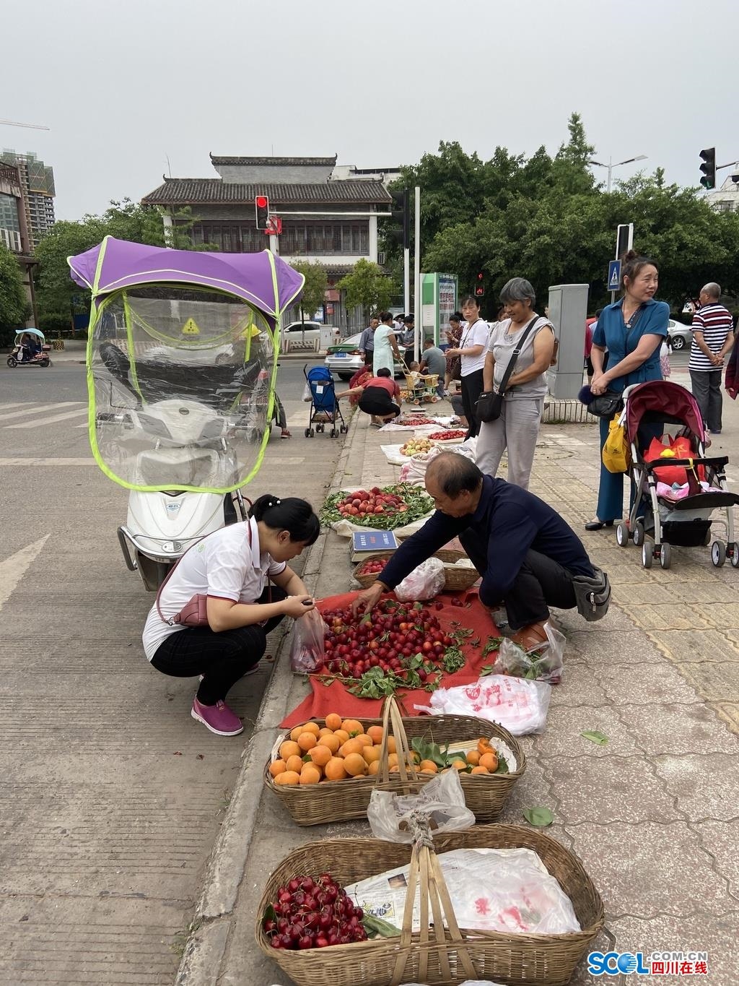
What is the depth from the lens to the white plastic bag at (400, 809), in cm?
238.3
